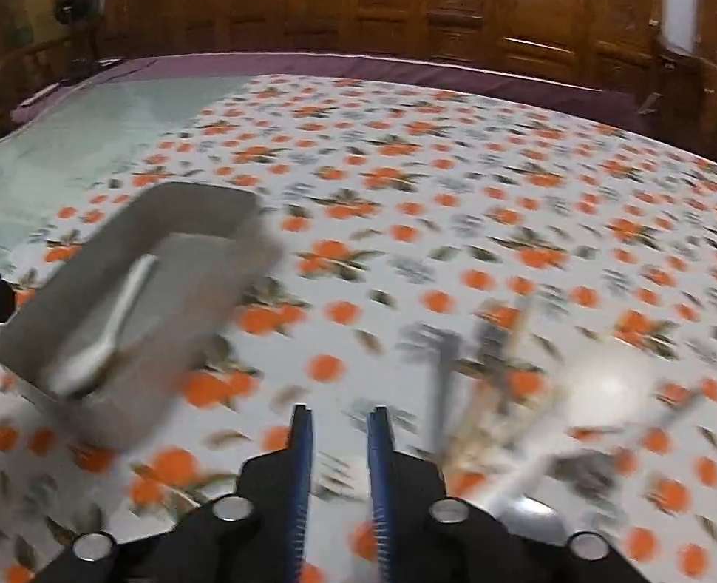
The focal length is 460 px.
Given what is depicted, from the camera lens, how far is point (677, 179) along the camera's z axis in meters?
0.47

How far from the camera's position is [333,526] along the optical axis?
20.7 cm

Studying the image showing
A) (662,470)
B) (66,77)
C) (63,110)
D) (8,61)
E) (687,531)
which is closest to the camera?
(687,531)

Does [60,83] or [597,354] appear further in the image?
[60,83]

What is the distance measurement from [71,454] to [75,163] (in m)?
0.49

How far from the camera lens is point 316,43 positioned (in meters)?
1.30

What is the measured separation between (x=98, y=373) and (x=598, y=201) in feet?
1.56

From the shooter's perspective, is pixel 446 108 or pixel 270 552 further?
pixel 446 108

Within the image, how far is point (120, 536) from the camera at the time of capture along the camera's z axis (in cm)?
19.5

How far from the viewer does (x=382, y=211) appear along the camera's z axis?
0.41 meters

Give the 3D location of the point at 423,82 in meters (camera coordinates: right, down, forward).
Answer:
(0.163, -0.511, 1.027)

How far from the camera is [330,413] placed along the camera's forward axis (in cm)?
25.7

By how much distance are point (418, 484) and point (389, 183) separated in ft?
1.25

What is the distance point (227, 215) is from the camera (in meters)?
0.36

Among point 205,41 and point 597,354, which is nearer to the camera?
point 597,354

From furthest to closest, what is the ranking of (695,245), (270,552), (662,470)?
(695,245), (662,470), (270,552)

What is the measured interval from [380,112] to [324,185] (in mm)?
206

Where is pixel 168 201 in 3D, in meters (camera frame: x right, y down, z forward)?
(-0.163, -0.079, 0.365)

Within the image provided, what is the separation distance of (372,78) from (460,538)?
3.745ft

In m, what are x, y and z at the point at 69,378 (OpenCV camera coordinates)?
(-0.195, 0.057, 0.259)

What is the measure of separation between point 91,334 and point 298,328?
0.534 ft

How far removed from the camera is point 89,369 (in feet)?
0.87

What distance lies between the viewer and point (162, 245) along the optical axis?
0.38 m
